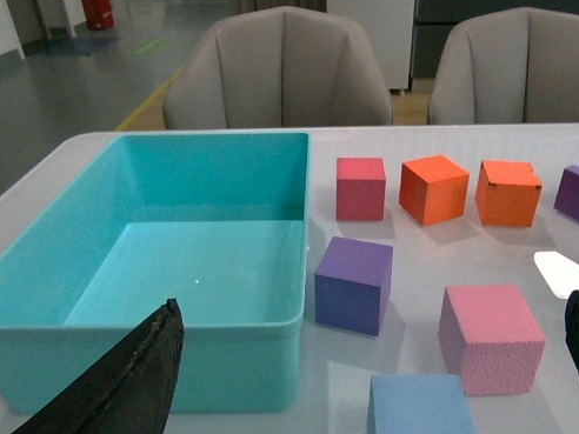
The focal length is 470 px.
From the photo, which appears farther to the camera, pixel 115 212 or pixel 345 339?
pixel 115 212

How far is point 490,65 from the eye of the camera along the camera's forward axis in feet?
3.17

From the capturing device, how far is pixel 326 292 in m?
0.41

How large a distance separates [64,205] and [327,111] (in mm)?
669

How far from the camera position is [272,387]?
0.34 meters

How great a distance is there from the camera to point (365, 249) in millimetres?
426

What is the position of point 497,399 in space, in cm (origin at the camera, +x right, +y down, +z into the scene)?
(16.2, 14.2, 36.1)

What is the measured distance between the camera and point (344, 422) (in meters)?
0.35

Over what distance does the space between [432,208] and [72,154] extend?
1.939 feet

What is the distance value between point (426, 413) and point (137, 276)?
336mm

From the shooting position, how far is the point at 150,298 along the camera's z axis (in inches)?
18.91

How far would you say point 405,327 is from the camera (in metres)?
0.43

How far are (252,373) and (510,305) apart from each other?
20.2cm

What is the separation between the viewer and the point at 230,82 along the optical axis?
1.02 meters

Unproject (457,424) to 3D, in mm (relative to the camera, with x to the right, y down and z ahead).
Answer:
(100, 124, 279)

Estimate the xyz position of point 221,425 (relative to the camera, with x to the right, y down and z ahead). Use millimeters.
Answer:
(-50, 155, 359)

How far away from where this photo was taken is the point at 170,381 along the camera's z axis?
0.10 metres

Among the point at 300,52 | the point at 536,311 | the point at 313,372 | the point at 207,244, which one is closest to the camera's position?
the point at 313,372

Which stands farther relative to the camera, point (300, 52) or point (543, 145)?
point (300, 52)

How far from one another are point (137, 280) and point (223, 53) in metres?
0.65

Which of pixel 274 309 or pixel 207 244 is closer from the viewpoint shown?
pixel 274 309

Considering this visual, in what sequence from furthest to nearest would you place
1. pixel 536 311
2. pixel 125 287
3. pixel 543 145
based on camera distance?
pixel 543 145 > pixel 125 287 > pixel 536 311

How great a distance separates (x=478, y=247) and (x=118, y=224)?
421mm
